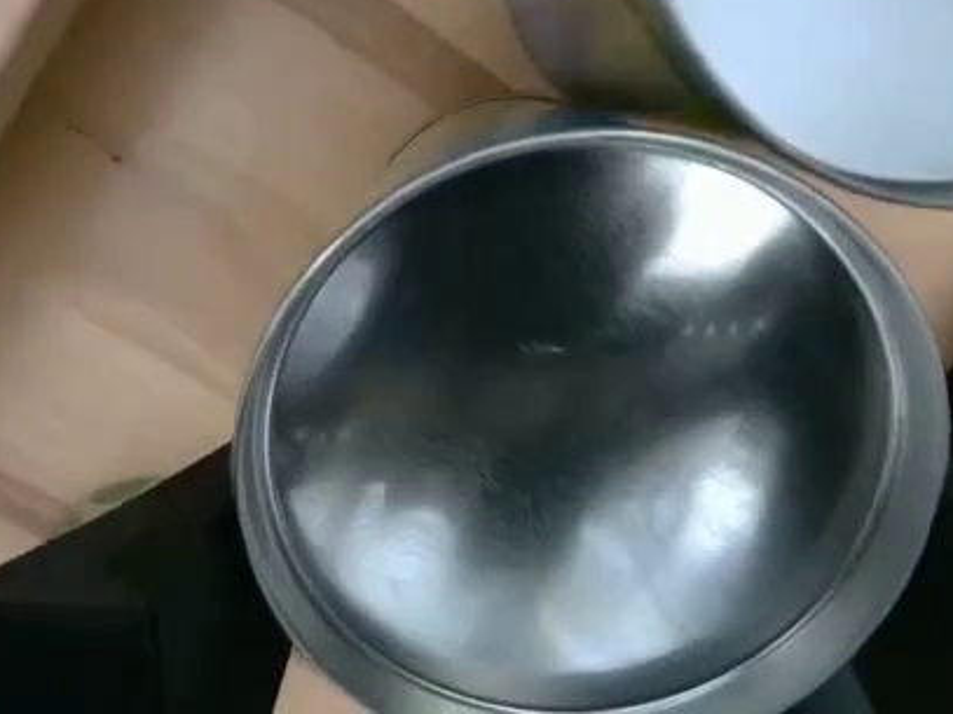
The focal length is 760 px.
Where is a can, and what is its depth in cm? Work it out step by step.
Position in the image: (581, 422)
Opposite edges: (240, 415), (947, 415)
Apparent span = 947 - 240 = 707 px
Physical span ~ 6.4 cm
Depth = focal length * physical span / apparent span = 760 * 6.4 / 707 = 6.9 cm
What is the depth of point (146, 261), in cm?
16.2
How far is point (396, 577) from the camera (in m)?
0.069
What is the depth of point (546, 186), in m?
0.064
